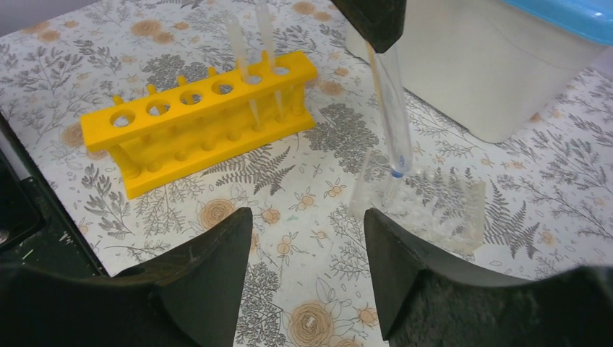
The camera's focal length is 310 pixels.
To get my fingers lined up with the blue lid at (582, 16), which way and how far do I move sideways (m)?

0.217 to the right

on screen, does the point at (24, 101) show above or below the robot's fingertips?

above

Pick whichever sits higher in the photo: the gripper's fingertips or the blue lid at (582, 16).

the blue lid at (582, 16)

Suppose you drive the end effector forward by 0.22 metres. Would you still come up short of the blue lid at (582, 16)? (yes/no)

no

